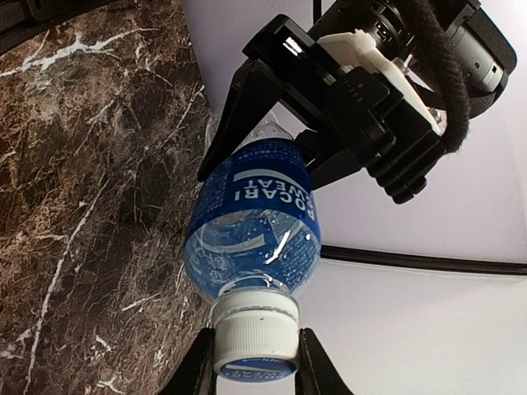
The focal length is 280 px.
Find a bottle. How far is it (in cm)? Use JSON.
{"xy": [253, 243], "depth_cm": 10.1}
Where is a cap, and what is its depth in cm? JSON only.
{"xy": [255, 321], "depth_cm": 8.3}
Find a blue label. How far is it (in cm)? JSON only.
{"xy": [253, 369], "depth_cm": 8.0}
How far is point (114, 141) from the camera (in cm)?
29.7
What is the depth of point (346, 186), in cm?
61.5
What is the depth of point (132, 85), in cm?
31.0
